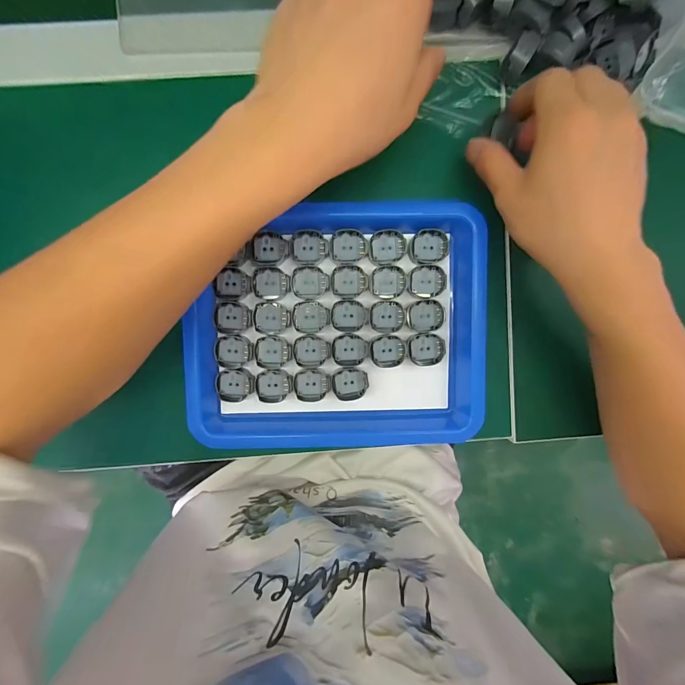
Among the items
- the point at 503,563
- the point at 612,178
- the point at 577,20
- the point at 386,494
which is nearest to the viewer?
the point at 612,178

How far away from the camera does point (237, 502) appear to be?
0.293 meters

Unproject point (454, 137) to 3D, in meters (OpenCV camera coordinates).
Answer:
(0.085, -0.156, 0.257)

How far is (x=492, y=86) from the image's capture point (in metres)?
0.256

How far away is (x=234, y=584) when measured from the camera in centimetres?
24.3

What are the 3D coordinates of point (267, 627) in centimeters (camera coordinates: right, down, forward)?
(-4.9, 18.5, 21.8)

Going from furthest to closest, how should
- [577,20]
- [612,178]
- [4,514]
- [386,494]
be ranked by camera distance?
1. [386,494]
2. [577,20]
3. [612,178]
4. [4,514]

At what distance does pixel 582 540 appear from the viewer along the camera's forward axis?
103.4 centimetres

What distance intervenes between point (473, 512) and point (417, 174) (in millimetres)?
1055

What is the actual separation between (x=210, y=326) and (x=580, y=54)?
1.063 ft

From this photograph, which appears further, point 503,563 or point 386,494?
point 503,563

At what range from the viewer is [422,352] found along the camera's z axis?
26.1 centimetres

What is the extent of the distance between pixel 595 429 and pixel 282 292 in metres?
0.263

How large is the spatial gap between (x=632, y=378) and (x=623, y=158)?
0.129m

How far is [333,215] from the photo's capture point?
0.832ft

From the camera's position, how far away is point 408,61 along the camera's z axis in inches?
6.38

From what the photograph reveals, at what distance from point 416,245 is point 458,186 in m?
0.067

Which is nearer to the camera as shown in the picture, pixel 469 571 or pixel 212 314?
pixel 212 314

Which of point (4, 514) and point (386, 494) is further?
point (386, 494)

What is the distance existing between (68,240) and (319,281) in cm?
14.7

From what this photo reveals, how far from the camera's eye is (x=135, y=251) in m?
0.153

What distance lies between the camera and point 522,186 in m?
0.200

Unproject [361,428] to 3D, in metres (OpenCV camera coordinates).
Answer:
(0.016, 0.072, 0.283)
